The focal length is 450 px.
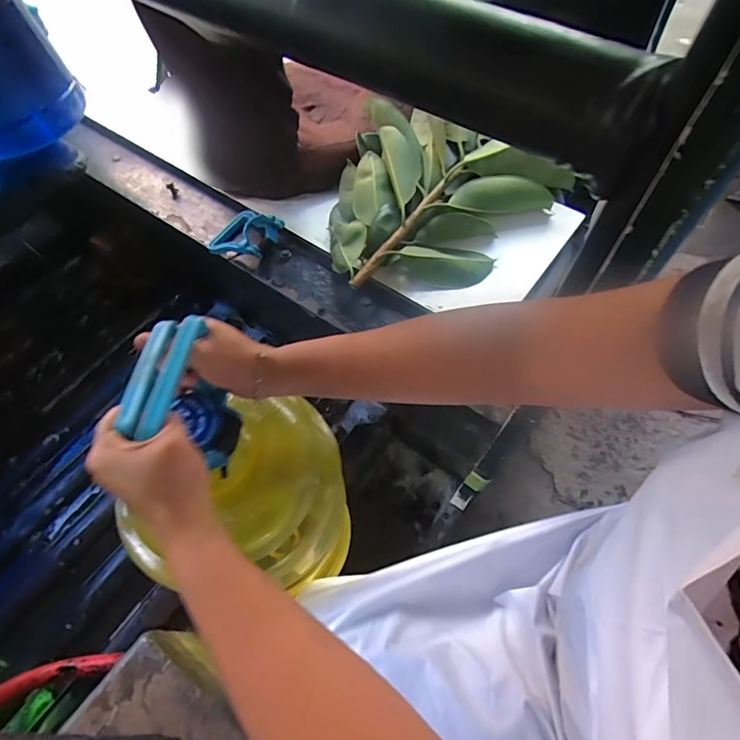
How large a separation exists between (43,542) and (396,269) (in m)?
0.853

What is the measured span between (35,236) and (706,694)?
50.91 inches

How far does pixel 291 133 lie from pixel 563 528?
0.819 meters

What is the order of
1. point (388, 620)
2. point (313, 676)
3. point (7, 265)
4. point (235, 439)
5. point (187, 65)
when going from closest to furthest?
point (313, 676), point (235, 439), point (388, 620), point (187, 65), point (7, 265)

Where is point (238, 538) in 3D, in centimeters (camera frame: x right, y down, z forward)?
(-13.9, 17.8, 47.4)

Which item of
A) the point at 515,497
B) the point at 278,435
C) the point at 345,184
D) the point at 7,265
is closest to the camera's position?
the point at 278,435

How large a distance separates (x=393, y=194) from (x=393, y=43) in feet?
1.355

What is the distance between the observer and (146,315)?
1063mm

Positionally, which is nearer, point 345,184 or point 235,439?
point 235,439

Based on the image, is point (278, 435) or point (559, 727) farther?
point (278, 435)

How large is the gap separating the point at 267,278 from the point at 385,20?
523 mm

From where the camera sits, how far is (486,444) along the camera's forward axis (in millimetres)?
835

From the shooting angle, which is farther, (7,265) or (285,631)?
(7,265)

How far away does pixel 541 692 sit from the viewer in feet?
1.315

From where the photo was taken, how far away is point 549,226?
94.0cm

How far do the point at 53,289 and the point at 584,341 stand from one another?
124.4cm

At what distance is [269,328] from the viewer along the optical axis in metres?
1.023

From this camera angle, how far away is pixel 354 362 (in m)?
0.397

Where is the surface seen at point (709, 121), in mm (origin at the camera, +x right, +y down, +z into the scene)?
(218, -160, 289)

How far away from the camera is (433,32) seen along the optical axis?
42.8cm

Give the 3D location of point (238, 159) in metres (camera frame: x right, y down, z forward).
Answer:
(-0.255, -0.410, 0.875)

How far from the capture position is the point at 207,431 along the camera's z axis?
408mm

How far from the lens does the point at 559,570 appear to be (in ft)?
1.571
